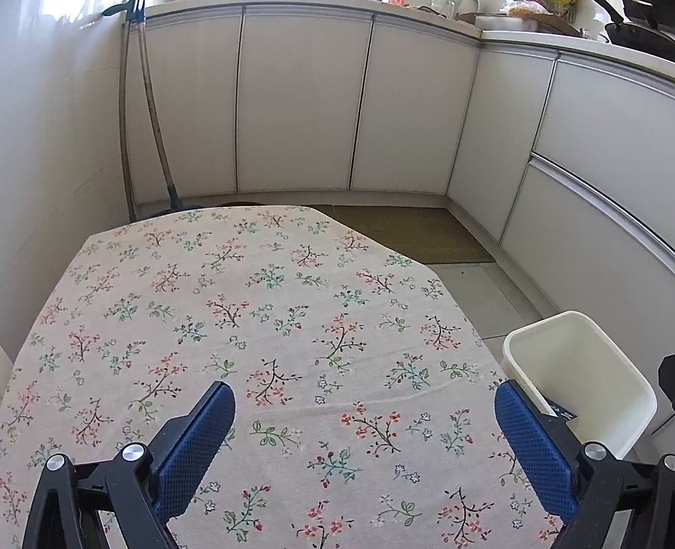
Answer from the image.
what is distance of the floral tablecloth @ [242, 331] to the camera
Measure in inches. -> Around 13.6 in.
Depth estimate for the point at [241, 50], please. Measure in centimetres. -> That's 77.9 cm.
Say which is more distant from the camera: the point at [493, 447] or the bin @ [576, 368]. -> The bin @ [576, 368] is more distant.
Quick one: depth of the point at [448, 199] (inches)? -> The camera is 49.7 in from the point at [448, 199].
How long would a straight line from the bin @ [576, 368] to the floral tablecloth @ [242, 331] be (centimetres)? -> I'd say 52.3 cm.
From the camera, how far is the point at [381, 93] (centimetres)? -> The camera is 94.9 cm from the point at [381, 93].
